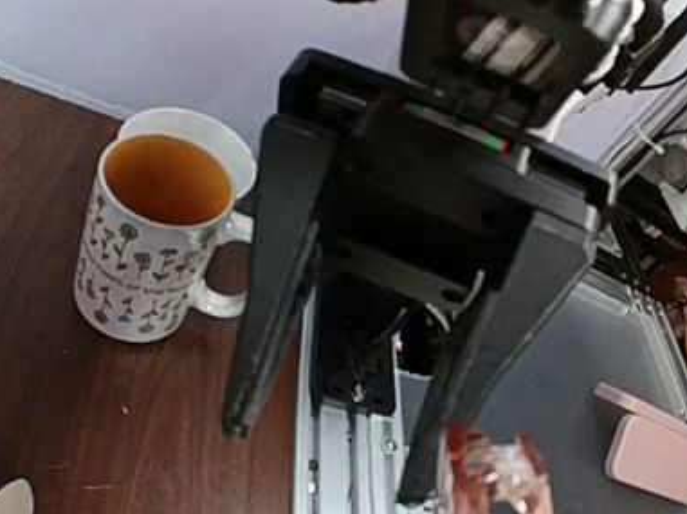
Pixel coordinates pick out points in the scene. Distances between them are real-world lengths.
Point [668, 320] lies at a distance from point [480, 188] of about 83 cm.
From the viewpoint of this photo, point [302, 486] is 39 cm away.
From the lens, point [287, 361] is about 46 cm away.
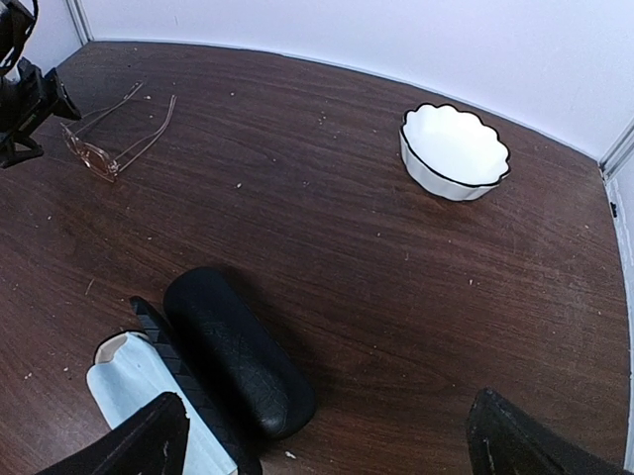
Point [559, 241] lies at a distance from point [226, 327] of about 39 cm.
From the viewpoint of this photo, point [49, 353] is 24 cm away.
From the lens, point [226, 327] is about 24 cm away.
